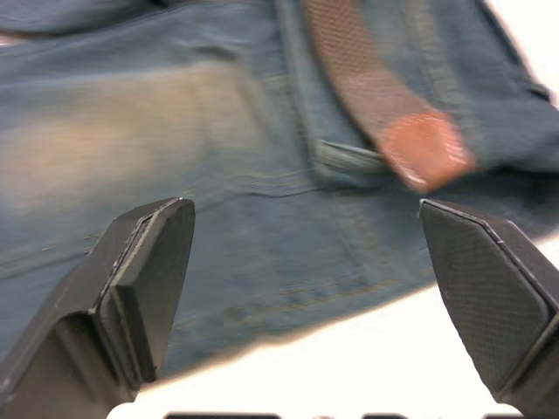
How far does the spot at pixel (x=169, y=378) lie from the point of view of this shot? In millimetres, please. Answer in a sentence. It's 180 mm away.
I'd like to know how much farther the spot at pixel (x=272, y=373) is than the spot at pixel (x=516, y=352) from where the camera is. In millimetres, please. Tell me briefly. by 112 mm
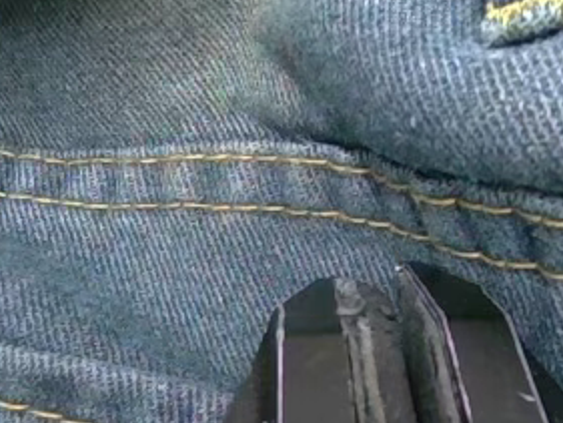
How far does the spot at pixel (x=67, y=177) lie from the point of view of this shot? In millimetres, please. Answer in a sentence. It's 116 mm away.
